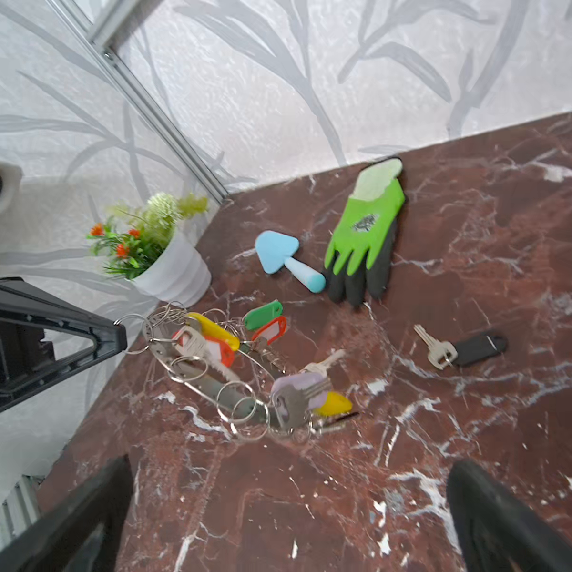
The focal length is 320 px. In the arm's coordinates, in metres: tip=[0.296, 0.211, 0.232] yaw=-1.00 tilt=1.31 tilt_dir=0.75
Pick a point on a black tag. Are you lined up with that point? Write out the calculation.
Black tag: at (461, 349)
Where the gripper would land if lowered vertically: (453, 567)
Offset right in the picture ≈ 0.062 m
Offset up in the picture ≈ 0.145 m
Picture right, in the arm's axes = (cos(yaw), sin(yaw)) = (cos(-1.00), sin(-1.00)) = (0.540, -0.841)
Picture up, in the arm's axes = (-sin(yaw), cos(yaw)) = (0.841, 0.540)
Move = offset right × picture right + offset up × picture up = 0.062 × (0.540, -0.841) + 0.145 × (0.841, 0.540) = (0.155, 0.026) m
Target = tip + move = (0.296, 0.211) + (0.155, 0.026) = (0.451, 0.237) m
Distance to move = √(0.155² + 0.026²) = 0.157 m
Lined up (within 0.02 m)? 0.157 ≥ 0.02, so no
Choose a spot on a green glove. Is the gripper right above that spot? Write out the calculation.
Green glove: at (370, 232)
Where the gripper would land if lowered vertically: (453, 567)
Offset right in the picture ≈ 0.018 m, ignoring height (the point only appears left of the landing spot because of the viewpoint)
Offset up in the picture ≈ 0.327 m
Picture right, in the arm's axes = (cos(yaw), sin(yaw)) = (cos(-1.00), sin(-1.00)) = (0.540, -0.841)
Picture up, in the arm's axes = (-sin(yaw), cos(yaw)) = (0.841, 0.540)
Move = offset right × picture right + offset up × picture up = 0.018 × (0.540, -0.841) + 0.327 × (0.841, 0.540) = (0.285, 0.161) m
Target = tip + move = (0.296, 0.211) + (0.285, 0.161) = (0.581, 0.372) m
Distance to move = √(0.285² + 0.161²) = 0.327 m
Lined up (within 0.02 m)? 0.327 ≥ 0.02, so no
